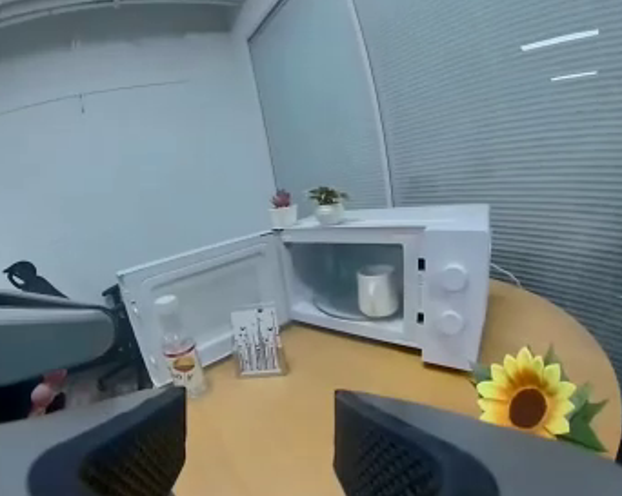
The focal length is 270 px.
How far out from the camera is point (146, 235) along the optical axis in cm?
180.2

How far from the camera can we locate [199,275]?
51.4 centimetres

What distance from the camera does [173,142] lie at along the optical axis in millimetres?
1892

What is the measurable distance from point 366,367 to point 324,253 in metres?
0.36

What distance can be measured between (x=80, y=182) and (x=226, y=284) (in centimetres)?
180.2

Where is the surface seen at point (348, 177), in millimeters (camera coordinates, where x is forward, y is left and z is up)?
(1544, -215, 398)

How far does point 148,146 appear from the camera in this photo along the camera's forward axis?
1782 millimetres

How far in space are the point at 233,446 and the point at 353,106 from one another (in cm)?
149.9

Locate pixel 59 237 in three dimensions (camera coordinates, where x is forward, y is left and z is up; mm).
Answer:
(1436, 1744, 91)

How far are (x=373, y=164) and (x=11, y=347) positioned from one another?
4.795ft

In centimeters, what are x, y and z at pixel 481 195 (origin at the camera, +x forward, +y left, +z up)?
(101.1, -66.3, 20.3)

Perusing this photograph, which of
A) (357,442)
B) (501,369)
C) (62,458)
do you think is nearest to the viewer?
(62,458)

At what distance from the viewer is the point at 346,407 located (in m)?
0.09

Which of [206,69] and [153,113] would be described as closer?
[153,113]

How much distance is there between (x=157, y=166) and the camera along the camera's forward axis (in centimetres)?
182.7

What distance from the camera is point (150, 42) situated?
1.72 m

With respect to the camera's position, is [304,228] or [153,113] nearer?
[304,228]

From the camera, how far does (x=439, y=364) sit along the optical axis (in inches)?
19.21

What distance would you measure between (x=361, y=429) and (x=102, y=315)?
134mm

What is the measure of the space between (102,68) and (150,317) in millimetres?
2271

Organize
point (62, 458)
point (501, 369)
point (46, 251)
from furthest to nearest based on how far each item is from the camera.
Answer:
point (46, 251) > point (501, 369) > point (62, 458)

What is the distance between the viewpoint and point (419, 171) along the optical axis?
47.35 inches
